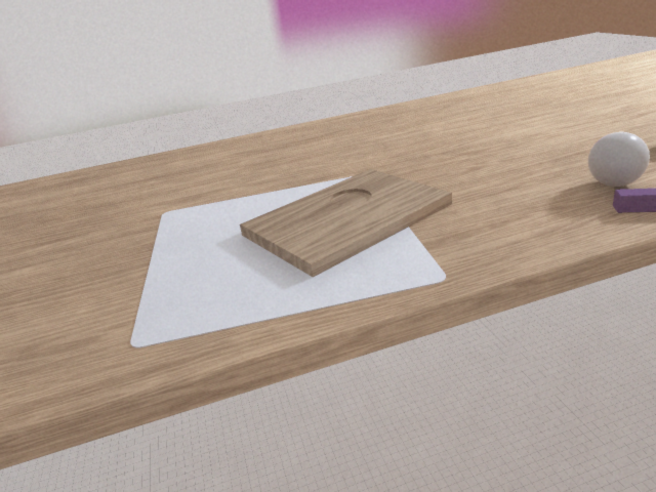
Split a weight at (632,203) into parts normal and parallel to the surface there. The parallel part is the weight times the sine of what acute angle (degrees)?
90
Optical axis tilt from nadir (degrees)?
61
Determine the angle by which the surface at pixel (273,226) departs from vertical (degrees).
90
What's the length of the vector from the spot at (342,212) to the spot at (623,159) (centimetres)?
28.7
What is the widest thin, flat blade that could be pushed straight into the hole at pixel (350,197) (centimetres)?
4.7
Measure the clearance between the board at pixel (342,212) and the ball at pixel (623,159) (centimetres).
14.8
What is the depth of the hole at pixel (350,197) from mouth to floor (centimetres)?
0.4
